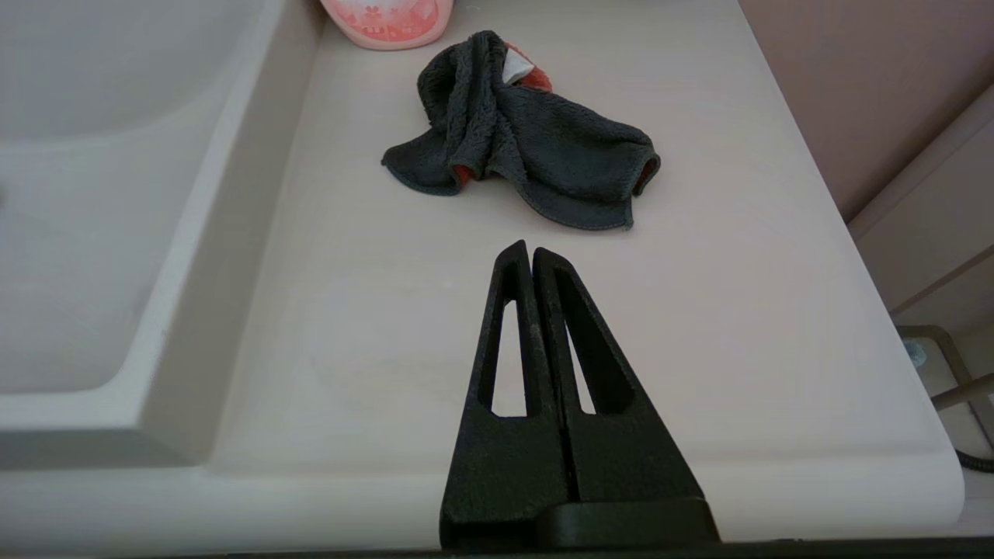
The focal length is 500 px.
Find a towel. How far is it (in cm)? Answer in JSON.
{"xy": [520, 136], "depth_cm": 32.1}
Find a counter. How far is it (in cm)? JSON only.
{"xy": [373, 333], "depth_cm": 28.8}
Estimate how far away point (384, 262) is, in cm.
31.2
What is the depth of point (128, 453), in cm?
23.2
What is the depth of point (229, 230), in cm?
28.4
